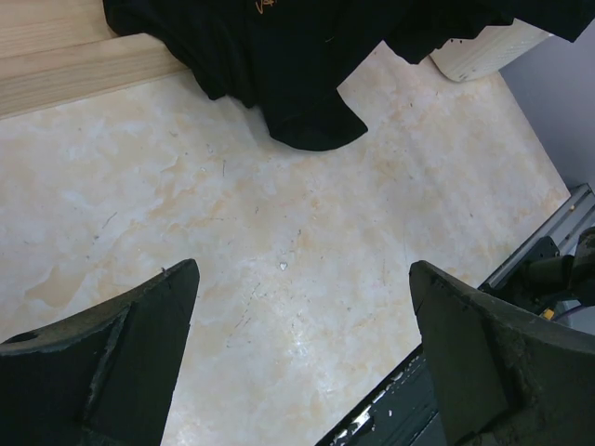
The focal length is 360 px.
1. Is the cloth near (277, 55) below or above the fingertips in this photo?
In the photo, the cloth near (277, 55) is above the fingertips.
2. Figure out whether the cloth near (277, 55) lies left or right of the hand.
Left for the cloth near (277, 55).
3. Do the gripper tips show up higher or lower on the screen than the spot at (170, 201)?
The gripper tips are lower in the camera image.
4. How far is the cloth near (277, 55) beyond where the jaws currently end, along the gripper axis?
About 27.1 centimeters along the axis.
